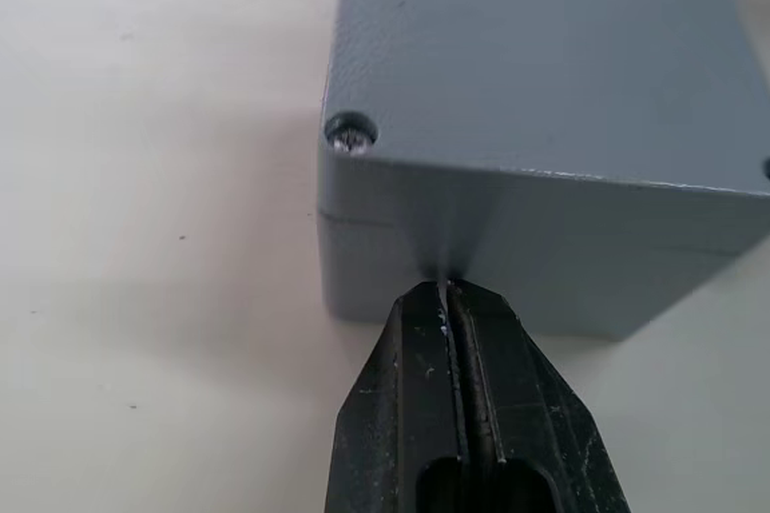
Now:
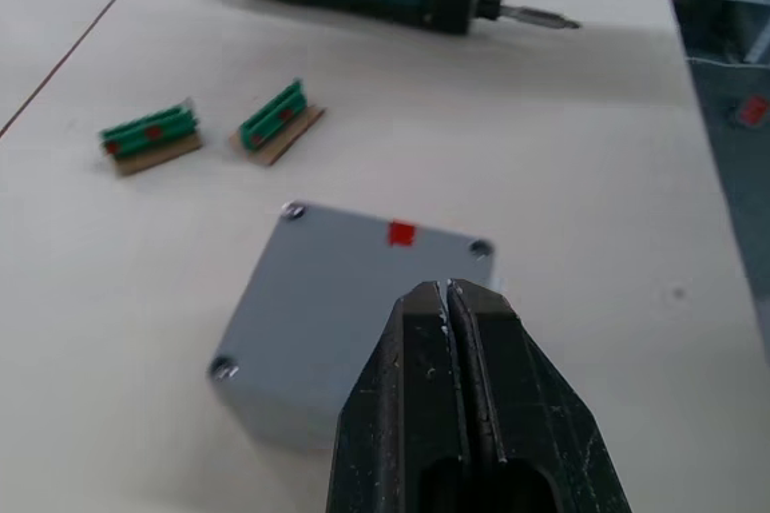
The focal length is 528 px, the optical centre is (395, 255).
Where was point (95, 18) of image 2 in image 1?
out of view
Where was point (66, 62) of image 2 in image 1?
out of view
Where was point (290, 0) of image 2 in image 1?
out of view
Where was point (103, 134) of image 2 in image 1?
out of view
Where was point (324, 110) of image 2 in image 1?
out of view
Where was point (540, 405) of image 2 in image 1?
on the gripper
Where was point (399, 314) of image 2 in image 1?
on the gripper
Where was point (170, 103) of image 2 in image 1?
out of view
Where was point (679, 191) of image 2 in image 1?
out of view
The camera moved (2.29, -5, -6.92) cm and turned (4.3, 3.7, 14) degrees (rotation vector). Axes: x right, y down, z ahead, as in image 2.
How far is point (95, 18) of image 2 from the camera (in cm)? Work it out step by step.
In image 1: out of view, so can't triangulate
Depth ≈ 34.9 cm
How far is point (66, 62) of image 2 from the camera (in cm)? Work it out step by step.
In image 1: out of view, so can't triangulate
Depth ≈ 32.0 cm
